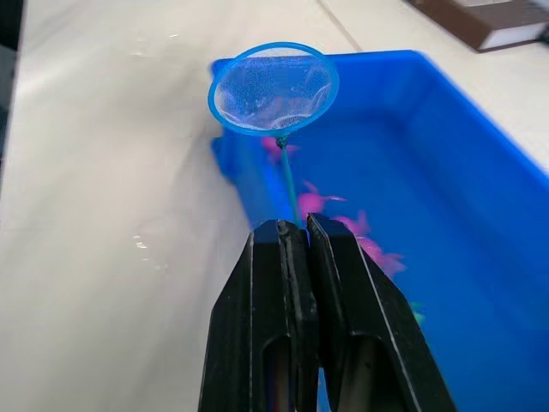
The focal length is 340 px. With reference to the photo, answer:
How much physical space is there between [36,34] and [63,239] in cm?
28.4

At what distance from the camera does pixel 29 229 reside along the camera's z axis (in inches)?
9.32

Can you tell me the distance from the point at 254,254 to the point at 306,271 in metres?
0.011

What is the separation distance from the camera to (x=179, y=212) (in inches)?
10.45

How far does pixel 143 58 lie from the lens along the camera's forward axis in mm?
386

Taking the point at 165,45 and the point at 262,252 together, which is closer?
the point at 262,252

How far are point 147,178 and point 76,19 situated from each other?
0.278 metres

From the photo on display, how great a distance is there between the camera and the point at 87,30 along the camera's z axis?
40.2 centimetres

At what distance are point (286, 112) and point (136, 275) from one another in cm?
14.7

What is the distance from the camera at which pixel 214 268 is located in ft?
0.794

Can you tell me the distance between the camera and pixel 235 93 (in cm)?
18.8

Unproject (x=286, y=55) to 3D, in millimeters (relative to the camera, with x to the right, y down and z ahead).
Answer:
(7, -83, 191)

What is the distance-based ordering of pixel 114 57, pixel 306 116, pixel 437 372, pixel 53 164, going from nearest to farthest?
pixel 437 372 < pixel 306 116 < pixel 53 164 < pixel 114 57

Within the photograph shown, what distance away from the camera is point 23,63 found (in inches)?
13.68

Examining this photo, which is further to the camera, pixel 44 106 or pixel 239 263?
pixel 44 106

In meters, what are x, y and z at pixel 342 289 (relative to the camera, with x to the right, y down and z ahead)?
(0.013, 0.016, 0.062)

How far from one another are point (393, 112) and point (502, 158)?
0.389 ft

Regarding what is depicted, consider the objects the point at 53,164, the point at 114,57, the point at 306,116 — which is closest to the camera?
the point at 306,116

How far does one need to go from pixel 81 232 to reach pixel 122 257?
37 millimetres

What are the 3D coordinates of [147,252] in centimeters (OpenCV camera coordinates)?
(-8.9, 3.5, 24.1)

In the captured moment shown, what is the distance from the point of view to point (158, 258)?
0.786ft

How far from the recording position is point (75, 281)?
8.69 inches
